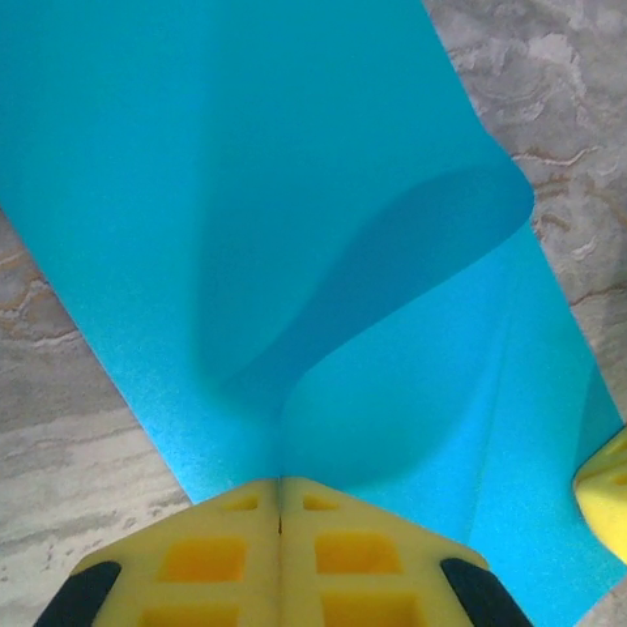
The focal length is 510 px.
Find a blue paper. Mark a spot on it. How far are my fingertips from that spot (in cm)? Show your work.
Where the fingertips would meet: at (276, 507), depth: about 9.3 cm
Blue paper: at (264, 199), depth: about 9.4 cm
Forward = object depth - fingertip depth = 9.4 - 9.3 = 0.1 cm
Right of the fingertips: about -0.2 cm
Down from the fingertips: about -5.6 cm
Straight-line distance = sqrt(forward^2 + right^2 + down^2) = sqrt(0.1^2 + (-0.2)^2 + (-5.6)^2) = 5.6 cm
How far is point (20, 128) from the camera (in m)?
0.089
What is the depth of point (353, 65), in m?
0.096
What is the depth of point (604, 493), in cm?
11.4
